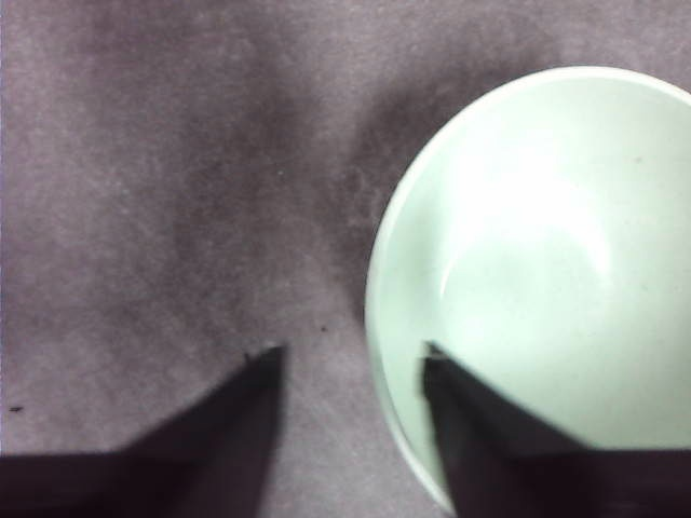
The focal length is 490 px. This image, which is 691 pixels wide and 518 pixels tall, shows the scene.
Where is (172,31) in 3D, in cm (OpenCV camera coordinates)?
(-6.6, -8.3, 17.9)

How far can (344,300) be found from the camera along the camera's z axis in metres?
0.186

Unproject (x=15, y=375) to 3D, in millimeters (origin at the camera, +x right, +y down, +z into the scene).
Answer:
(-113, 39, 165)

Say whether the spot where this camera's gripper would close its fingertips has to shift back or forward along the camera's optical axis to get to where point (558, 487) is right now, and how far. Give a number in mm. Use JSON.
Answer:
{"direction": "back", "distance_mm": 68}

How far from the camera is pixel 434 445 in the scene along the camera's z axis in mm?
119

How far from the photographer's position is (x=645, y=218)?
0.182 meters

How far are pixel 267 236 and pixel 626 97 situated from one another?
0.419ft

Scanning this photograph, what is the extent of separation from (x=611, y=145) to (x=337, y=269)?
0.106m

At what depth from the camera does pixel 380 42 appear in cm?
19.3

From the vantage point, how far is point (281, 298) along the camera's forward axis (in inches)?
7.15

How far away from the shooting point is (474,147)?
15.9 centimetres

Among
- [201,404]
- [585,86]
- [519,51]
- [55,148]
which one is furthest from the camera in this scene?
[519,51]

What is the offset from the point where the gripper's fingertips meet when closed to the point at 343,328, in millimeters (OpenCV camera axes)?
(-4, -1, 53)

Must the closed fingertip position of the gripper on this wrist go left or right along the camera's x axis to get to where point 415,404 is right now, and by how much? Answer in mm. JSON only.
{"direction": "right", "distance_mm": 18}

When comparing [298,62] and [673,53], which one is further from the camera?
[673,53]

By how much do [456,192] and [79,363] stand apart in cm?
14.3

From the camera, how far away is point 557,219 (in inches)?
7.54

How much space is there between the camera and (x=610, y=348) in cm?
18.8

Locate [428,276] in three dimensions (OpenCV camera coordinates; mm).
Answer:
(28, 6, 182)

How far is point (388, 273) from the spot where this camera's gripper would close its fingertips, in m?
0.025

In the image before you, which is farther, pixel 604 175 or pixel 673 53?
pixel 673 53

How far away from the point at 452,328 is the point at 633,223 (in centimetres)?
7.8

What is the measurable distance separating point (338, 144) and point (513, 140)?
6.4 cm

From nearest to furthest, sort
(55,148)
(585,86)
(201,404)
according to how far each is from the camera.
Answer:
(201,404) → (585,86) → (55,148)

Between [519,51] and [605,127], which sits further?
[519,51]

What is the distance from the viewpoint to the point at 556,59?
8.18 inches

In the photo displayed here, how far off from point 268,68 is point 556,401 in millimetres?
167
